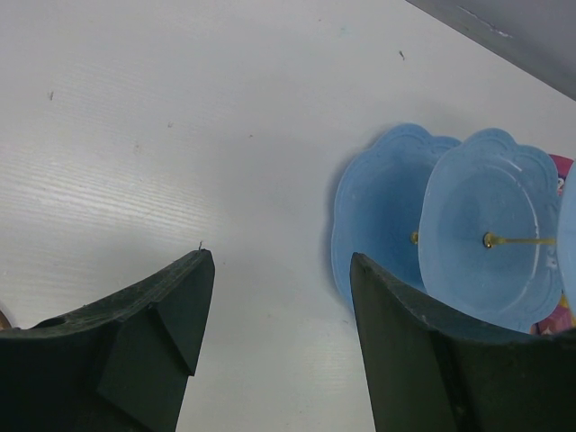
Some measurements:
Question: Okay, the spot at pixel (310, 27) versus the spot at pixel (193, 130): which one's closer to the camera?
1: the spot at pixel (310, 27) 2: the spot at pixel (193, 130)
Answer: 2

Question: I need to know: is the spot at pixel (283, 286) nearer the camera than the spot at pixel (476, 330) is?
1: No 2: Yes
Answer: 1

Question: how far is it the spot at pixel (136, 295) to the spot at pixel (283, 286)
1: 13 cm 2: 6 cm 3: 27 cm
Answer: 3

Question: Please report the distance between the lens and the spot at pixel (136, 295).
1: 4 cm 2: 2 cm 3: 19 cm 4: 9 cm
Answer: 4

